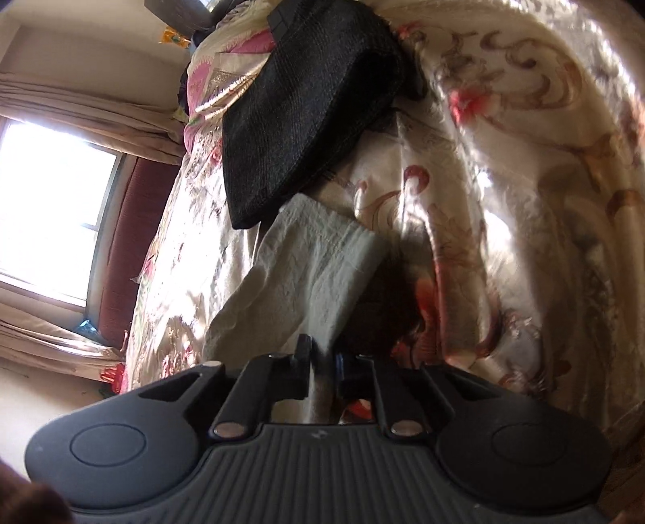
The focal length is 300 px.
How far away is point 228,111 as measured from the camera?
315mm

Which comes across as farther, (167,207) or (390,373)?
(167,207)

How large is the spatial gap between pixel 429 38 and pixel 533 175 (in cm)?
11.0

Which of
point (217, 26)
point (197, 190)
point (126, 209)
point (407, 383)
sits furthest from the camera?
point (126, 209)

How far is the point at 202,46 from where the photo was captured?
2.233ft

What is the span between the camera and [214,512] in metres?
0.03

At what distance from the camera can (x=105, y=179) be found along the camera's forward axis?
74.51 inches

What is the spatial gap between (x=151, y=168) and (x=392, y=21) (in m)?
2.17

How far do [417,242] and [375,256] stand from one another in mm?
19

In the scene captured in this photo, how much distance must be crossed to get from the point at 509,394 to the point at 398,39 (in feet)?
0.64

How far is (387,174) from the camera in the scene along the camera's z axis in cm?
15.5

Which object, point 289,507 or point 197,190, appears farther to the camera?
point 197,190

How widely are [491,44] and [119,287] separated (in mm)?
2500

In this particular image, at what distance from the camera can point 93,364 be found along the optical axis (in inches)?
75.59

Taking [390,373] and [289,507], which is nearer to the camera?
[289,507]

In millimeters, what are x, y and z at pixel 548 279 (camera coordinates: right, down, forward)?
(65, 2, 67)

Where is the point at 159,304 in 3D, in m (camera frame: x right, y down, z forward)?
(-0.399, 0.083, 0.680)

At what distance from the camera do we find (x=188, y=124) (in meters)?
0.81

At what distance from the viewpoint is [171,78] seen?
1.69m

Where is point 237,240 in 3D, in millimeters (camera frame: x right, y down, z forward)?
(-94, -37, 339)

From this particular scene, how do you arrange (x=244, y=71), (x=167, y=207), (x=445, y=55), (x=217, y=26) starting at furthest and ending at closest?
(x=167, y=207)
(x=217, y=26)
(x=244, y=71)
(x=445, y=55)

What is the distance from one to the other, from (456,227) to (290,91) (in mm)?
221

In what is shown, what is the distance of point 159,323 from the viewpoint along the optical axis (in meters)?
0.63
